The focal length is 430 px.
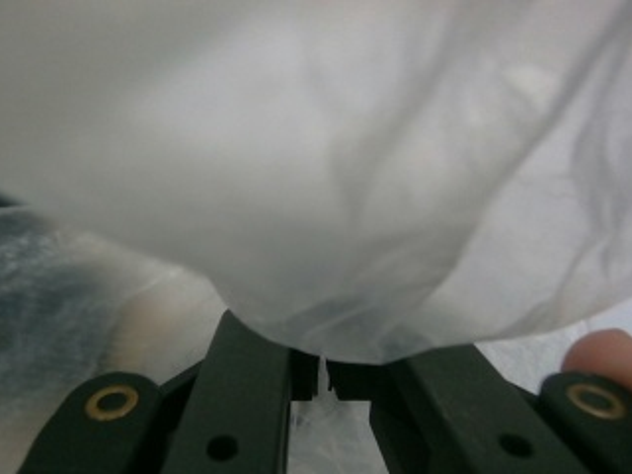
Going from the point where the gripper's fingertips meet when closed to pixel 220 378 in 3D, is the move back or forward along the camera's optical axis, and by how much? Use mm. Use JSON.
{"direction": "back", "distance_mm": 53}

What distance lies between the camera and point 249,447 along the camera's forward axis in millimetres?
49

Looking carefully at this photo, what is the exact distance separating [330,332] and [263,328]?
1.2cm

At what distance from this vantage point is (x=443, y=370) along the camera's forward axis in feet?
0.206

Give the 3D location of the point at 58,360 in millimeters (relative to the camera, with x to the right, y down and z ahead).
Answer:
(-72, 34, 114)

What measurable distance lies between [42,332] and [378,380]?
99 mm

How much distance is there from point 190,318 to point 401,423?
0.083m

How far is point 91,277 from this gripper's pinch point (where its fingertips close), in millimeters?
78

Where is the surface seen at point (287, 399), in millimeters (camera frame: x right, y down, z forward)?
(-4, 22, 58)

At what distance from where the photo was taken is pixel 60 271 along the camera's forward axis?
0.433ft

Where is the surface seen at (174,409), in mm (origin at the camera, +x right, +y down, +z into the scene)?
(-21, 25, 61)

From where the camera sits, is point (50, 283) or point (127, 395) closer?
point (127, 395)

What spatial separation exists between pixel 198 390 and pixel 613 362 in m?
0.061

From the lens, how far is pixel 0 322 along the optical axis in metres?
0.114

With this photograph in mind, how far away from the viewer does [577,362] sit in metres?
0.072

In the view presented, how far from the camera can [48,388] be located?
10.8 centimetres

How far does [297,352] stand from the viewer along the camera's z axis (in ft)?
0.250

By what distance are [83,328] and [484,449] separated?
4.52 inches

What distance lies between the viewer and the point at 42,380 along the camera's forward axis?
0.109 m

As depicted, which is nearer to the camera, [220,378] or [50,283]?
[220,378]

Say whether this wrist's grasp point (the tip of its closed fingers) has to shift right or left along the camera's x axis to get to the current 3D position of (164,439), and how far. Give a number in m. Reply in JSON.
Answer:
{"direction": "left", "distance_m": 0.022}

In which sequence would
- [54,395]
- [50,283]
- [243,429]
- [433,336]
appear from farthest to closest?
[50,283]
[54,395]
[433,336]
[243,429]

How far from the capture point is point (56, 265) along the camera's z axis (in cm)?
13.3

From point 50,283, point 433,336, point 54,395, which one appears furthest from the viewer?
point 50,283

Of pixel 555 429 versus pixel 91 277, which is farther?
pixel 91 277

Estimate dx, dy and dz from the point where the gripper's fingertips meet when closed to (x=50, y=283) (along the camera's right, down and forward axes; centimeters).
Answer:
(-8.4, 0.8, 1.6)
